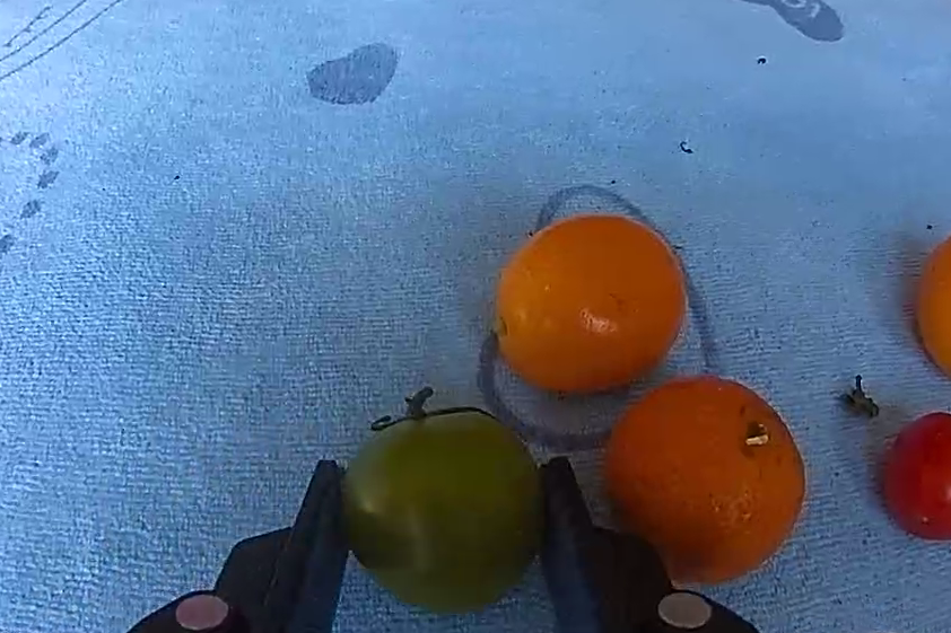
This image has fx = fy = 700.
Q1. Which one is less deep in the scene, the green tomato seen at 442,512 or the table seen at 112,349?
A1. green tomato

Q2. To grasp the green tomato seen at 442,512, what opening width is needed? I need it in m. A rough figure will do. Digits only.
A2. 0.03

